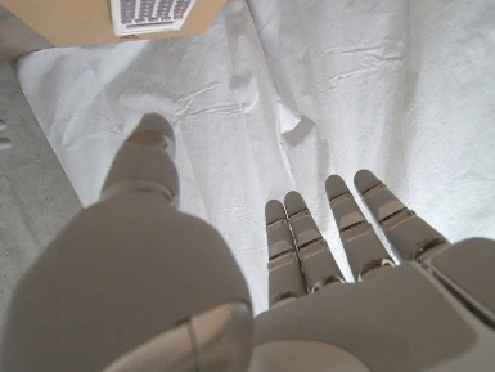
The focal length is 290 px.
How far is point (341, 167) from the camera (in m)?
0.646
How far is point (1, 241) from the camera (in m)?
0.787
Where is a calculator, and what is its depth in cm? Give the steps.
Location: (151, 7)
Opposite edges: (110, 11), (192, 6)
Apparent span = sqrt((192 - 110)^2 + (11 - 6)^2) = 82 px
True span ≈ 6.0 cm
Distance = focal length * true span / apparent span = 290 * 6.0 / 82 = 21.2 cm
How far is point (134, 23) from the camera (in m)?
0.240
